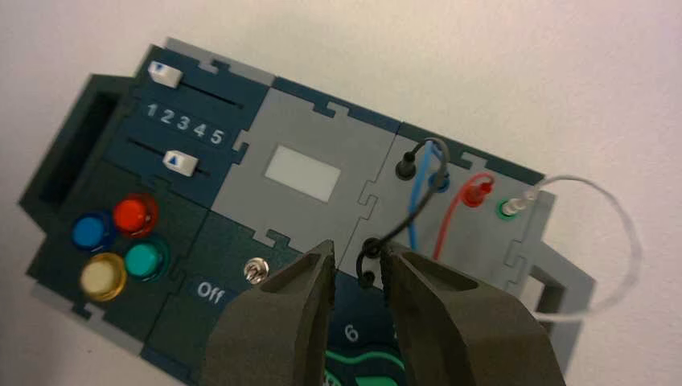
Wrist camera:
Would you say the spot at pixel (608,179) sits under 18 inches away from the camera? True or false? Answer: true
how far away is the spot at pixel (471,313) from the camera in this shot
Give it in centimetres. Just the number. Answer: 7.6
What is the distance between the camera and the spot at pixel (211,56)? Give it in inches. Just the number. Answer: 10.2
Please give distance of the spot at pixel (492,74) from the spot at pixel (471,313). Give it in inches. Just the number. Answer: 12.0
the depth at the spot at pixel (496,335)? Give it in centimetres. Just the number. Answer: 7.0
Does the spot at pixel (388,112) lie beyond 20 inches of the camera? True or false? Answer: false
